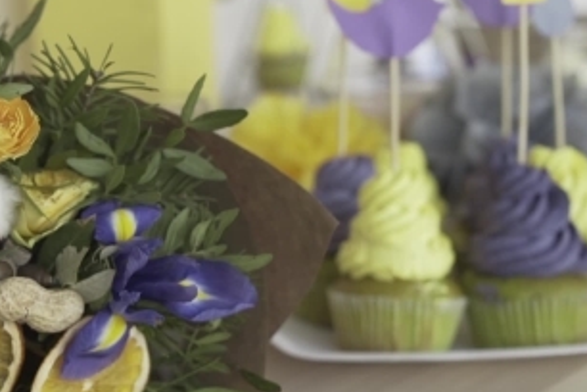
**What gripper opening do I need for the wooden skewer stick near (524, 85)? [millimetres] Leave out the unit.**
3

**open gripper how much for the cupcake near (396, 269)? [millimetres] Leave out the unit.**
52

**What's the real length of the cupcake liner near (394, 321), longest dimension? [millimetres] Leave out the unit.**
60

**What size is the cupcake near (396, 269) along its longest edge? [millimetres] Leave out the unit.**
97

